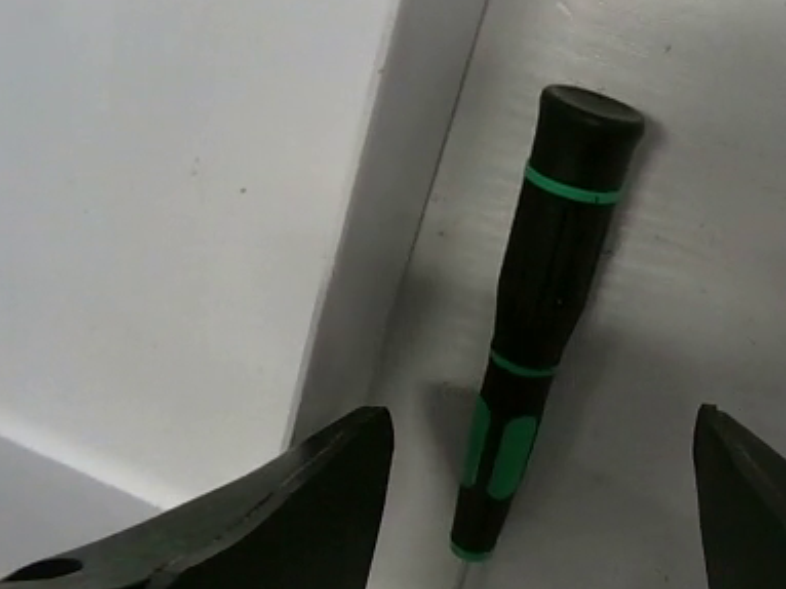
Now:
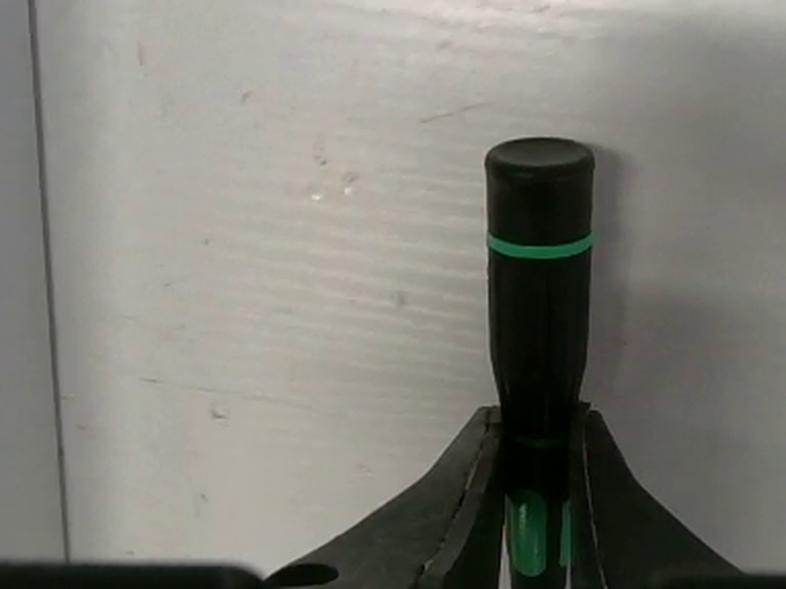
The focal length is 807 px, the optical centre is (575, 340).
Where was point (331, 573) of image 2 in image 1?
on the gripper
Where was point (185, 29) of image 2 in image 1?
out of view
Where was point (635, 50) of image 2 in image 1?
out of view
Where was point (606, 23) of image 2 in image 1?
out of view
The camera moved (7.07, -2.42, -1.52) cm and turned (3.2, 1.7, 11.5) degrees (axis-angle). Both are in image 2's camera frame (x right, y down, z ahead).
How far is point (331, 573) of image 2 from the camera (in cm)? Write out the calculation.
Match in image 1: it moves with the camera, so can't triangulate
Depth ≈ 7.5 cm
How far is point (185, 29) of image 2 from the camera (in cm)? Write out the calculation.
Match in image 1: out of view, so can't triangulate
Depth ≈ 13.7 cm
